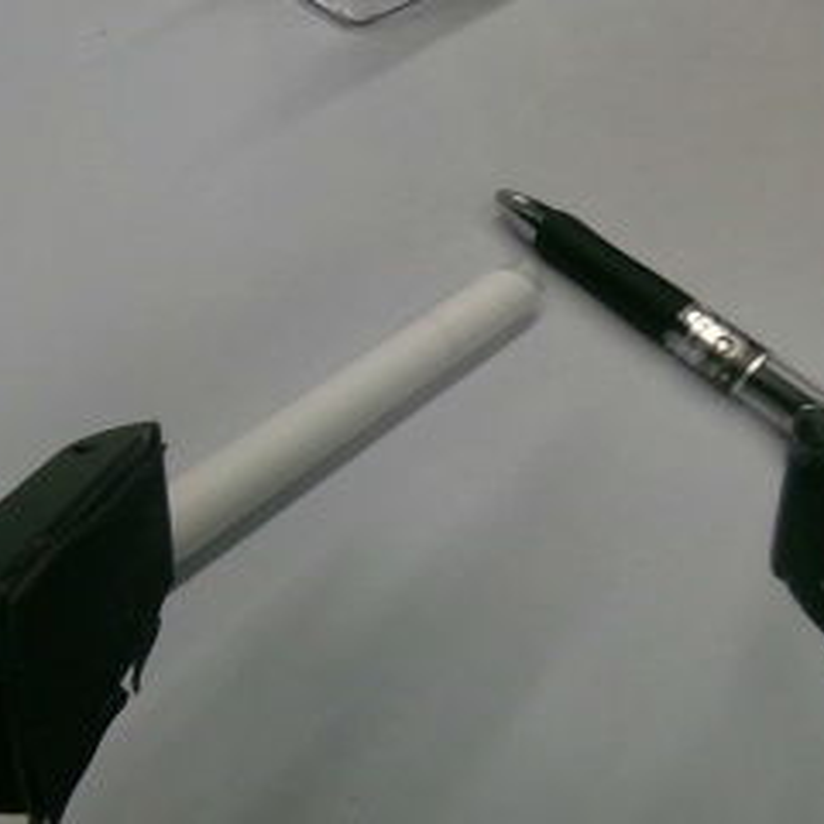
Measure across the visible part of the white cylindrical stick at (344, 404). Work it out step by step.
Actual span ≈ 1.2 cm
Endpoints: (327, 380), (363, 430)
Span in pixels = √((363 - 327)² + (430 - 380)²) = 62 px
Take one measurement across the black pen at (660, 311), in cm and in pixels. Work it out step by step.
Actual span ≈ 1.1 cm
Endpoints: (644, 335), (676, 290)
Span in pixels = √((676 - 644)² + (335 - 290)²) = 55 px
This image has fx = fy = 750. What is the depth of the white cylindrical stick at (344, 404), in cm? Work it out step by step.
Depth = focal length × actual span / span in pixels = 750 × 1.2 / 62 = 14.5 cm
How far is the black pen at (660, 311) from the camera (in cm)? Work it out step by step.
Depth = focal length × actual span / span in pixels = 750 × 1.1 / 55 = 15.0 cm
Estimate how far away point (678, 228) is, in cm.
18.7
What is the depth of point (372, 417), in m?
0.149
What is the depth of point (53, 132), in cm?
20.3
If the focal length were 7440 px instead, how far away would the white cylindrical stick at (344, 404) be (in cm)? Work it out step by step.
Depth = focal length × actual span / span in pixels = 7440 × 1.2 / 62 = 144.0 cm
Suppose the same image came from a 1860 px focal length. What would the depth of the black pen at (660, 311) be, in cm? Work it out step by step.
Depth = focal length × actual span / span in pixels = 1860 × 1.1 / 55 = 37.2 cm
